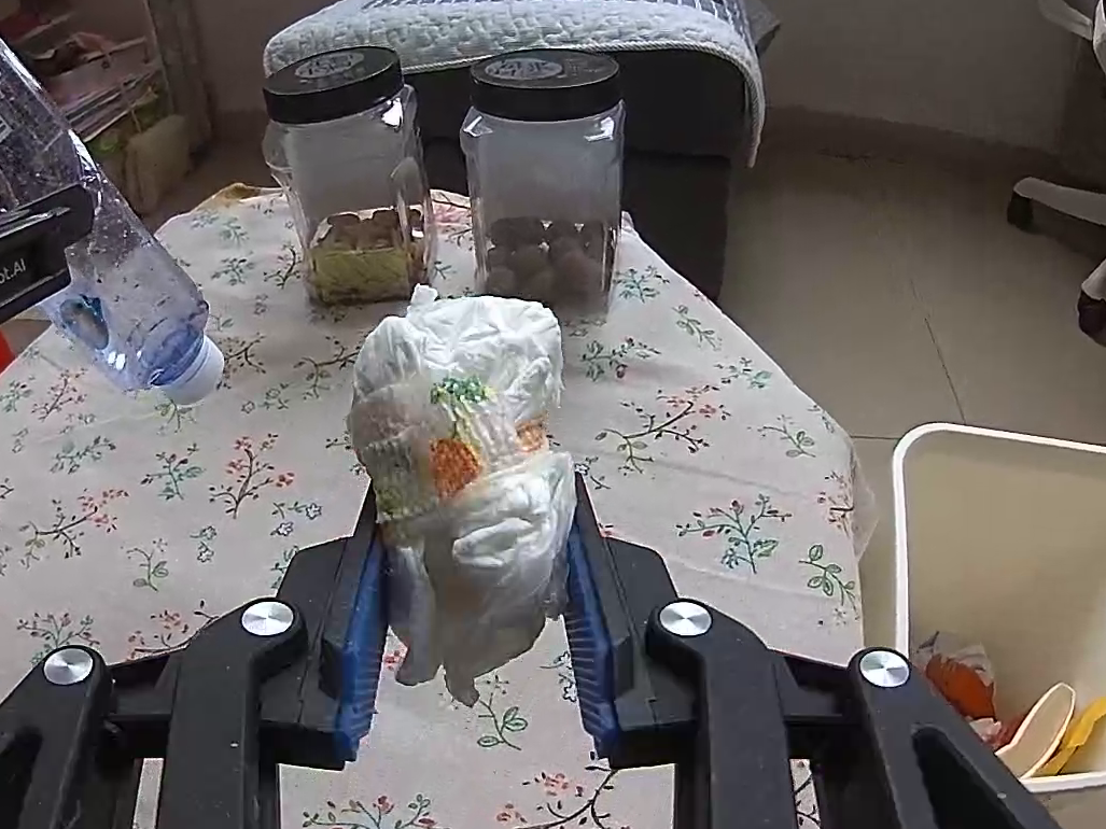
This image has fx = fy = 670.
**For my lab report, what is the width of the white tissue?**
0.03 metres

